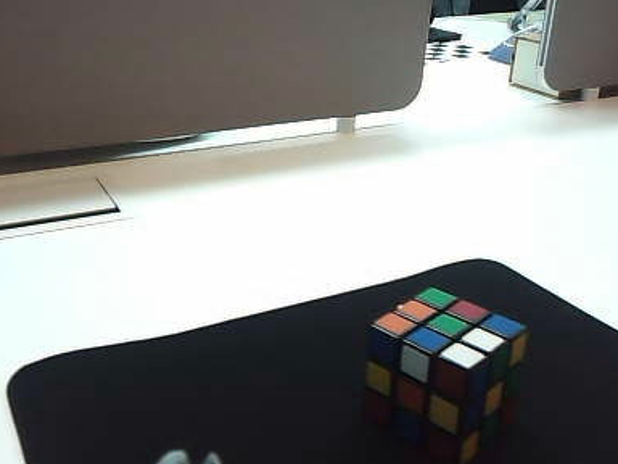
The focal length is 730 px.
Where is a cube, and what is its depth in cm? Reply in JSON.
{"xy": [444, 361], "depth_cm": 34.1}
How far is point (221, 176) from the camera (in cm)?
73.9
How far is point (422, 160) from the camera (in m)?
0.792
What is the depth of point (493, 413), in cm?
36.5
